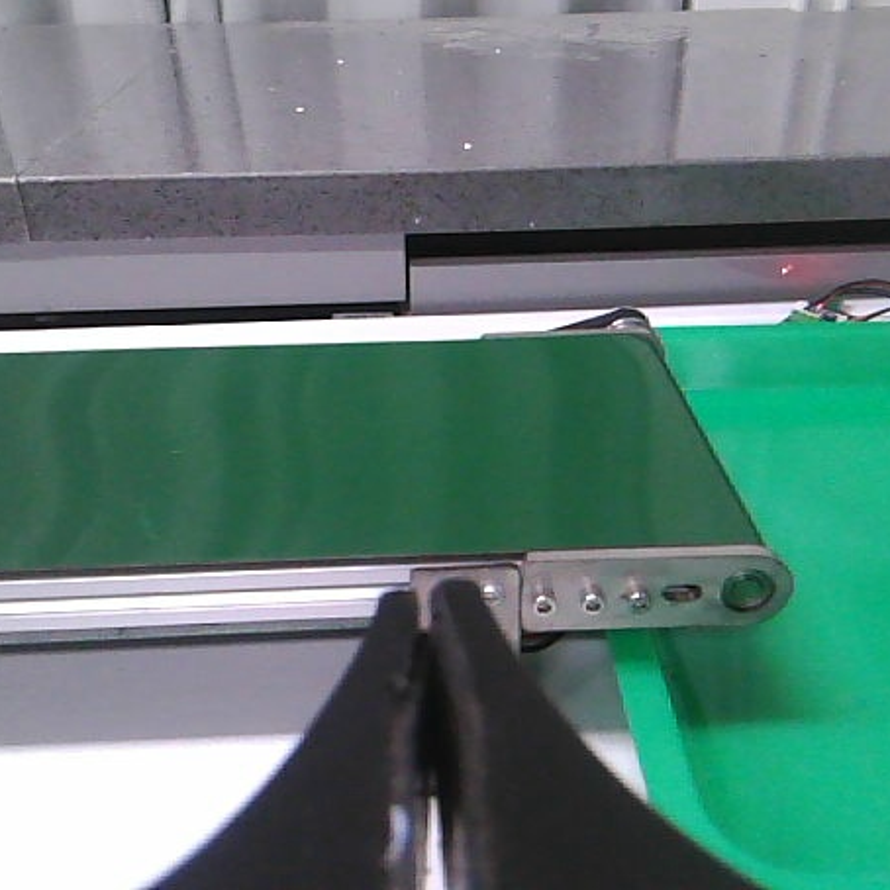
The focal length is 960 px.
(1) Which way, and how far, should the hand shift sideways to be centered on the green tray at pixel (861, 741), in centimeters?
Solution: Maybe 13.5 centimeters to the right.
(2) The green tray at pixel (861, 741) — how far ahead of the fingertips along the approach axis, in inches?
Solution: The green tray at pixel (861, 741): 6.0 inches.
